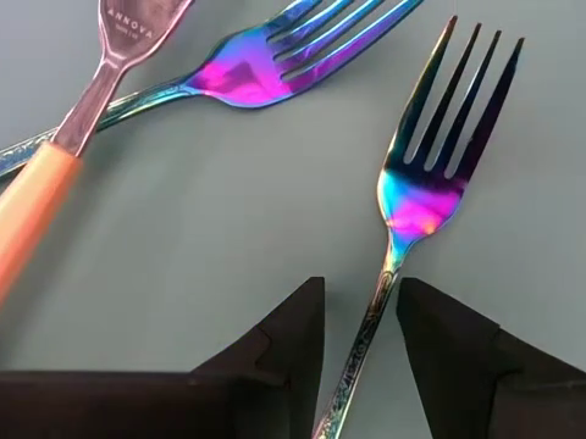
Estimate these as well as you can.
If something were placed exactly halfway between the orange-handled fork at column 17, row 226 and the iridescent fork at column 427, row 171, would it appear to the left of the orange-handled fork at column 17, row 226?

no

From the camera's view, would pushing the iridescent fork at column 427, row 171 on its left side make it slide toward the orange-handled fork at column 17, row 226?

no

